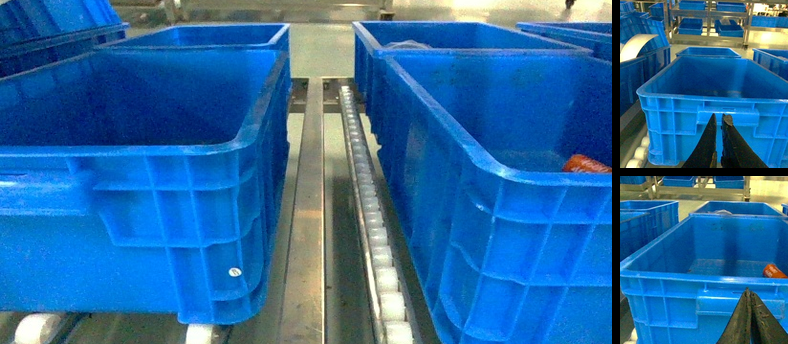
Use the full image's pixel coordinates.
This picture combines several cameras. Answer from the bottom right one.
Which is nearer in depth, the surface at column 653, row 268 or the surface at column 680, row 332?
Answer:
surface at column 680, row 332
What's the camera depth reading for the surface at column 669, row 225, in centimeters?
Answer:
93.4
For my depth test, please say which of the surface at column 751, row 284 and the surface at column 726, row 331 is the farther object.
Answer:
surface at column 751, row 284
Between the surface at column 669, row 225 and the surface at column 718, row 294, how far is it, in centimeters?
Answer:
78.2
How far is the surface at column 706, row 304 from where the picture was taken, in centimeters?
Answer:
20.9
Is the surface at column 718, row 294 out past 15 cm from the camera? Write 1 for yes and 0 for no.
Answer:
1
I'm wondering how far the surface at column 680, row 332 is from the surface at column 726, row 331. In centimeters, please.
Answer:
20.3
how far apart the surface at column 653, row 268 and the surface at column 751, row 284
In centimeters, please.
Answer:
19.2
